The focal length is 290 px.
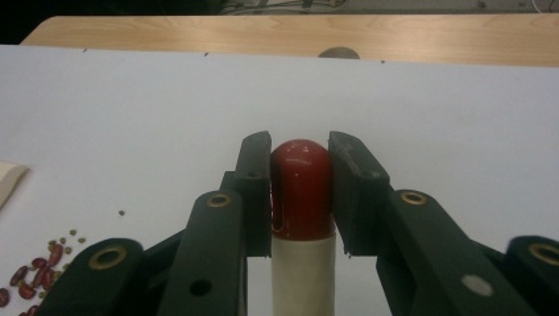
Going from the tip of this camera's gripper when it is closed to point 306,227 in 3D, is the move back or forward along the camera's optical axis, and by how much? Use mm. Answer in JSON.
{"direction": "back", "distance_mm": 19}

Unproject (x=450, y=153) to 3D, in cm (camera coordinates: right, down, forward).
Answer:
(13.3, -0.3, 22.2)

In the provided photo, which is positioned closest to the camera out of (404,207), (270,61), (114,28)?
(404,207)

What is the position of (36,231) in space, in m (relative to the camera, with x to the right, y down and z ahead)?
(-0.222, 0.067, 0.260)

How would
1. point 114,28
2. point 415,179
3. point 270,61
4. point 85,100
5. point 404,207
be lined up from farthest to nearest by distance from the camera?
point 114,28
point 85,100
point 270,61
point 415,179
point 404,207

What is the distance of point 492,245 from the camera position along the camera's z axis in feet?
0.606

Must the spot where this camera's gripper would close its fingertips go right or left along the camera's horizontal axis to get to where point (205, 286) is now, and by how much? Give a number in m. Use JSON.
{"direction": "left", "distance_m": 0.022}

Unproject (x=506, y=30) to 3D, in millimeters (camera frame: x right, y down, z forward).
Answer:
(237, -132, 296)

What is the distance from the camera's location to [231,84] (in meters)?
0.308

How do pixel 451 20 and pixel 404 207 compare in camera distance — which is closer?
pixel 404 207

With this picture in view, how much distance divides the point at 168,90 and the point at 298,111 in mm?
157

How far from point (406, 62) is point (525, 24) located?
0.139 metres

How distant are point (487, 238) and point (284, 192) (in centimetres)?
17.1

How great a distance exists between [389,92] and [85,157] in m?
0.311

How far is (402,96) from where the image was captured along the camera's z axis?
258mm

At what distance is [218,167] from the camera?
0.257m

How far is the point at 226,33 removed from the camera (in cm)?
39.3

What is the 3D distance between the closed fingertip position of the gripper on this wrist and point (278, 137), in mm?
152

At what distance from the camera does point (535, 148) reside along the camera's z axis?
0.211 m

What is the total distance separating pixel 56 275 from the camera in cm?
23.1

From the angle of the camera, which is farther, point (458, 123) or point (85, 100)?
point (85, 100)

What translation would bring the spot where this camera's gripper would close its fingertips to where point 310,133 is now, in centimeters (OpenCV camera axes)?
(1.9, -2.8, 14.5)

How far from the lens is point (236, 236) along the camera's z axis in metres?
0.061

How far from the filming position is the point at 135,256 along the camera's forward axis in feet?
0.191

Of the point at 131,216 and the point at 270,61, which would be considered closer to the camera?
the point at 131,216

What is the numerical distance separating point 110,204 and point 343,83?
246 mm

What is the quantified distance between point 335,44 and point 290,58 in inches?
2.64
